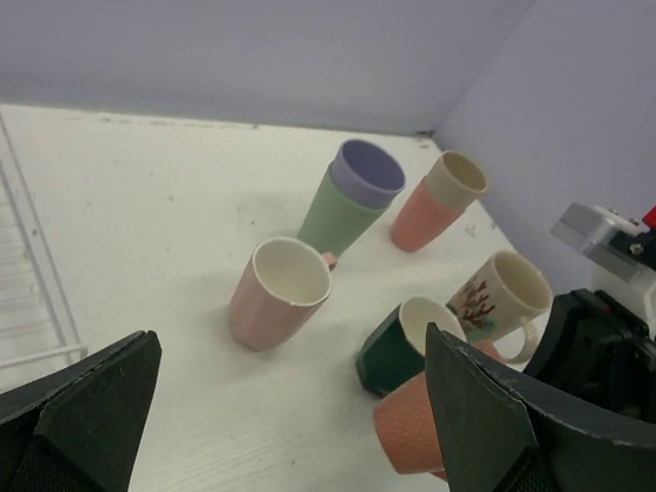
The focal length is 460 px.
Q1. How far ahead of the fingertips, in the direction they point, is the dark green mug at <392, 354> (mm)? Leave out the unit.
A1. 184

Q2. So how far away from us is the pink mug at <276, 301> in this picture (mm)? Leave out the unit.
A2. 416

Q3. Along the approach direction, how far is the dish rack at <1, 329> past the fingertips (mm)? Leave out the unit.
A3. 161

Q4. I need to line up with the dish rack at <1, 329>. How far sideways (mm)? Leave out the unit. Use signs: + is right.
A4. -265

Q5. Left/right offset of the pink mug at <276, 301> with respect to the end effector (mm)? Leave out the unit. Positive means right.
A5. -22

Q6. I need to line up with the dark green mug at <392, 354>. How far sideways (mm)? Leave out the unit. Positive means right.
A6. 93

